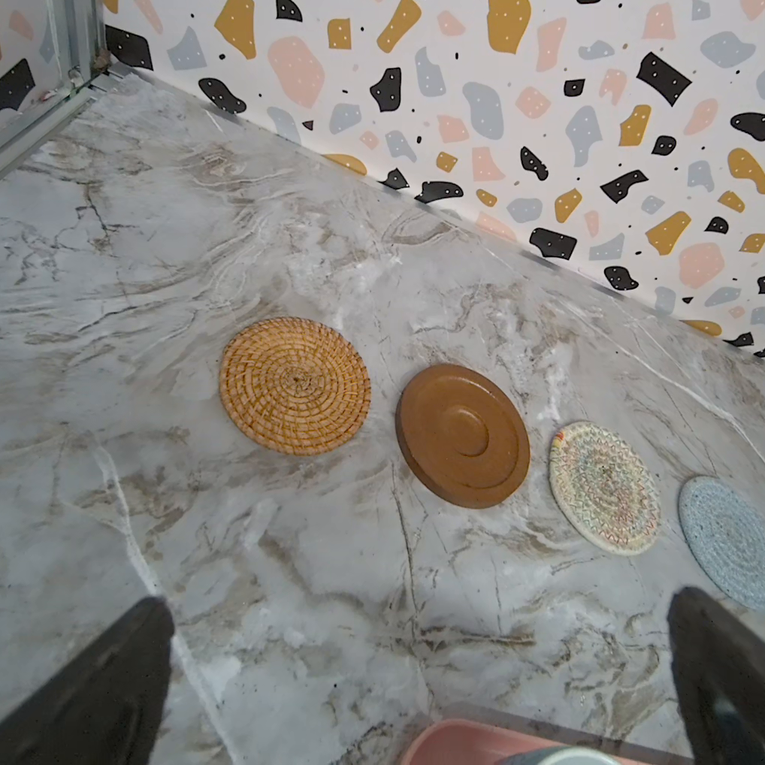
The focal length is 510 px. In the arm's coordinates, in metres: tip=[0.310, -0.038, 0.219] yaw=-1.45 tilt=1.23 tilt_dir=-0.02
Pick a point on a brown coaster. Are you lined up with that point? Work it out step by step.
Brown coaster: pixel (463, 440)
Where the gripper would land if lowered vertically: (241, 756)
Gap right in the image ~ 0.123 m
Gap up in the image ~ 0.180 m
Image right, in the arm's axes = (cos(yaw), sin(yaw)) = (cos(-1.45), sin(-1.45)) = (0.121, -0.993)
Image up, in the arm's axes = (-sin(yaw), cos(yaw)) = (0.993, 0.121)
Move = gap right * image right + gap up * image up = 0.123 * (0.121, -0.993) + 0.180 * (0.993, 0.121) = (0.194, -0.100) m
Target = tip + move = (0.310, -0.038) + (0.194, -0.100) = (0.504, -0.138) m
Length of the move = sqrt(0.194**2 + (-0.100)**2) = 0.218 m
Lined up (within 0.02 m)? 0.218 >= 0.02, so no
